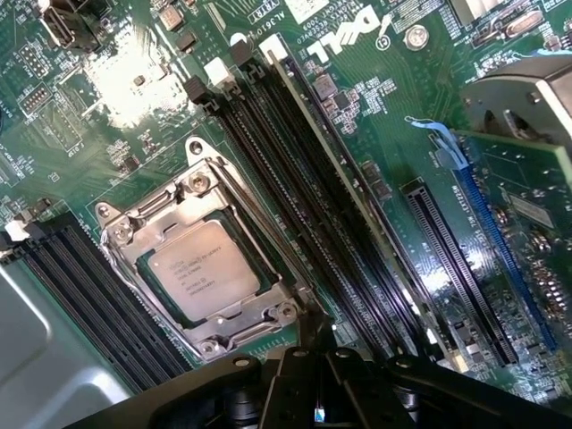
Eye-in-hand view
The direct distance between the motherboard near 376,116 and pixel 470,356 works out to 117 mm.
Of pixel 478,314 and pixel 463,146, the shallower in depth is pixel 463,146.
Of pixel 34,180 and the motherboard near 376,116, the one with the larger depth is pixel 34,180.
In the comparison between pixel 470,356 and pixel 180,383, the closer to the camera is pixel 180,383.
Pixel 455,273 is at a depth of 140 mm.
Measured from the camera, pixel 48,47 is 143 mm away.
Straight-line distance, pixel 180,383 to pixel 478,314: 120 mm.
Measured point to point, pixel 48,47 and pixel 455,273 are 190 mm apart.
